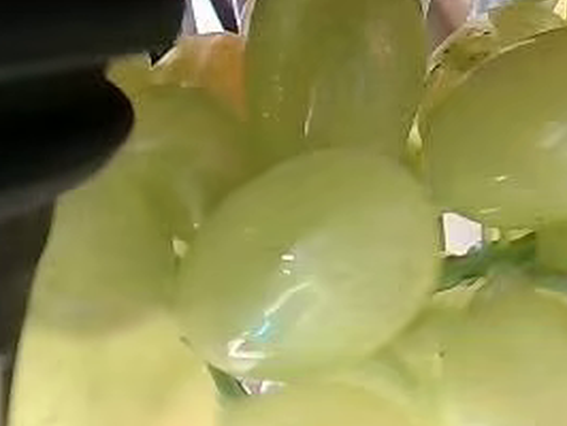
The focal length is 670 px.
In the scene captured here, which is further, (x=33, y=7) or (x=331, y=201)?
(x=331, y=201)

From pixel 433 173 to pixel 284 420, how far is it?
40 millimetres

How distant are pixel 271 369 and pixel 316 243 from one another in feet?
0.064

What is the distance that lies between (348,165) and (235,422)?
39 millimetres

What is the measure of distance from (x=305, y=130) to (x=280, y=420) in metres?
0.040

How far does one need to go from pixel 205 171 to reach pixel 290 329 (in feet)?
0.081

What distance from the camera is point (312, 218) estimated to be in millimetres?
84

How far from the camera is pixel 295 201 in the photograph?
0.279 feet

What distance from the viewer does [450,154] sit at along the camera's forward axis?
0.298ft

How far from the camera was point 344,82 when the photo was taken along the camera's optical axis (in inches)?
3.71

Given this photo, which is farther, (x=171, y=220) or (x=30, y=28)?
(x=171, y=220)

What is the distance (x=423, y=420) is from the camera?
0.089 metres

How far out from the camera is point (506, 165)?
8.6 centimetres

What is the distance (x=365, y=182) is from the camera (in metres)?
0.084

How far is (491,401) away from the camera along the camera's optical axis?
0.287 ft

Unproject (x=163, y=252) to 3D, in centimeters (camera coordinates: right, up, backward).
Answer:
(-1.6, -0.6, -9.5)

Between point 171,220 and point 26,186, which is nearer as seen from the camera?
point 26,186

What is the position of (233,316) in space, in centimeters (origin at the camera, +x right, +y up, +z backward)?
(-0.6, -1.4, -8.9)

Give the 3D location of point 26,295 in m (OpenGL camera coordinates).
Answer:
(-0.025, -0.008, -0.067)

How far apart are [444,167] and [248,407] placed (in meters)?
0.043

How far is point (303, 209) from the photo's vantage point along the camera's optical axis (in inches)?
3.32
